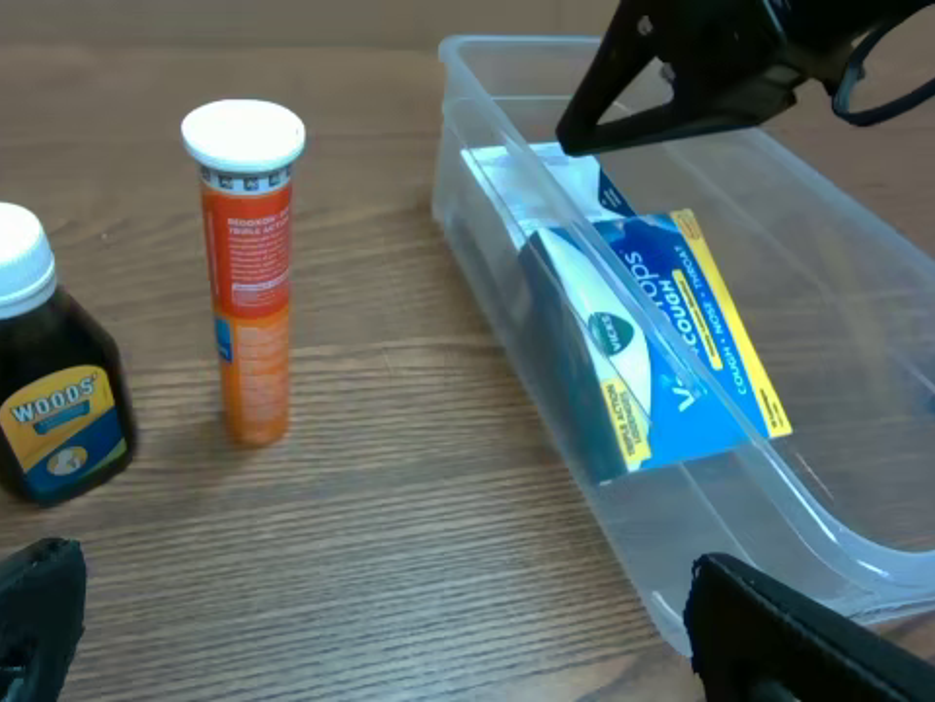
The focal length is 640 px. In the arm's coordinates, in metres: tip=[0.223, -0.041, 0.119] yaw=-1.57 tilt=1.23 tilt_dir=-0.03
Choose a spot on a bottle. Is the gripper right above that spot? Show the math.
Bottle: at (41, 398)
Spot straight below the gripper: below the image
Error right in the image ≈ -0.100 m
Error up in the image ≈ 0.085 m
Image right, in the arm's axes = (cos(yaw), sin(yaw)) = (cos(-1.57), sin(-1.57)) = (0.001, -1.000)
Image up, in the arm's axes = (-sin(yaw), cos(yaw)) = (1.000, 0.001)
Move = error right · image right + error up · image up = -0.100 · (0.001, -1.000) + 0.085 · (1.000, 0.001) = (0.085, 0.100) m
Target = tip + move = (0.223, -0.041) + (0.085, 0.100) = (0.308, 0.059) m
Distance to move = √(0.085² + 0.100²) = 0.131 m
Lined up (within 0.02 m)? 0.131 ≥ 0.02, so no
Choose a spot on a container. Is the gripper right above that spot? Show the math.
Container: at (856, 506)
Spot straight below the gripper: below the image
Error right in the image ≈ 0.225 m
Error up in the image ≈ 0.106 m
Image right, in the arm's axes = (cos(yaw), sin(yaw)) = (cos(-1.57), sin(-1.57)) = (0.001, -1.000)
Image up, in the arm's axes = (-sin(yaw), cos(yaw)) = (1.000, 0.001)
Move = error right · image right + error up · image up = 0.225 · (0.001, -1.000) + 0.106 · (1.000, 0.001) = (0.106, -0.225) m
Target = tip + move = (0.223, -0.041) + (0.106, -0.225) = (0.329, -0.266) m
Distance to move = √(0.106² + (-0.225)²) = 0.249 m
Lined up (within 0.02 m)? 0.249 ≥ 0.02, so no
